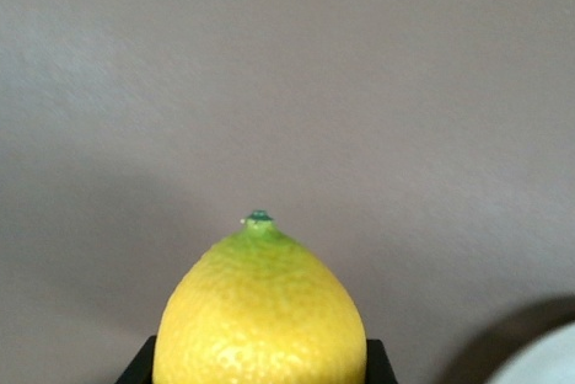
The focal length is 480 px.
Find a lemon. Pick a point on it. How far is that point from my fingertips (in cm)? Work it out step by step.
Where the fingertips would meet: at (265, 373), depth ≈ 16.4 cm
Lemon: at (259, 367), depth ≈ 11.5 cm
Forward = object depth − fingertip depth = 11.5 − 16.4 = -4.9 cm
Right of the fingertips ≈ 0.2 cm
Down from the fingertips ≈ -2.0 cm
Distance = √(forward² + right² + down²) = √((-4.9)² + 0.2² + (-2.0)²) = 5.3 cm
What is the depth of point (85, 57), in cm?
25.1
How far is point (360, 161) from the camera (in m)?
0.26
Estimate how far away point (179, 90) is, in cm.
25.5
